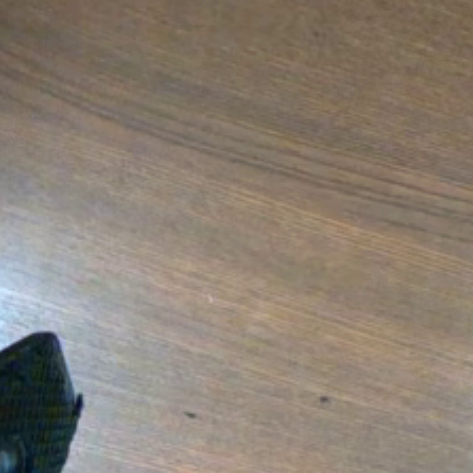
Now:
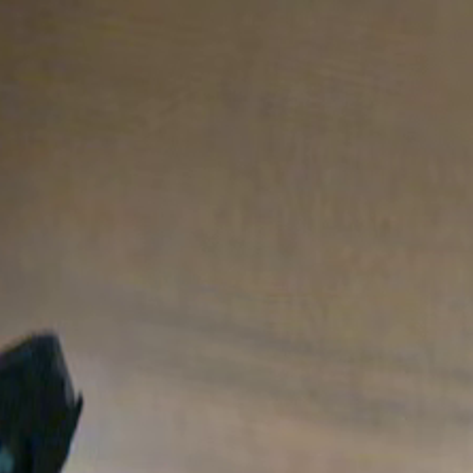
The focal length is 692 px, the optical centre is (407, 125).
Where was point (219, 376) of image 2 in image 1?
[242, 155]
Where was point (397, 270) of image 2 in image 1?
[441, 65]
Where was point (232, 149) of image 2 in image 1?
out of view
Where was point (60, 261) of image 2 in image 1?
[77, 18]
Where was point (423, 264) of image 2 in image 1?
[470, 61]
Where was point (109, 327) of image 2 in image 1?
[128, 93]
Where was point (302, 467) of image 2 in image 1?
[322, 254]
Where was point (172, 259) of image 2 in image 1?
[198, 28]
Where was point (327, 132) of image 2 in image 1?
out of view
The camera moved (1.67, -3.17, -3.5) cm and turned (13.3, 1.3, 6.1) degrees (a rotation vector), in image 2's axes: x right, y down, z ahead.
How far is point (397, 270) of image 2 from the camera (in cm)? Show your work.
In image 1: (441, 65)
Lens distortion: small
Corrected for the turn = (441, 65) rotated by (-13.3, -1.3, -6.1) degrees = (427, 224)
Shift in y = 224 - 270 = -46 px
Pixels from centre = 224 - 125 = 99 px
Depth = (focal length * move down - pixels from centre * move ahead) / shift = (692 * (-3.17) - 99 * (-3.5)) / (-46) = (-2193.64 - (-346.5)) / (-46) = -1847.14 / (-46) = 40.2 cm
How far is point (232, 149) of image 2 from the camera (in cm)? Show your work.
In image 1: out of view, so can't triangulate
Depth by eye ~ 40.7 cm
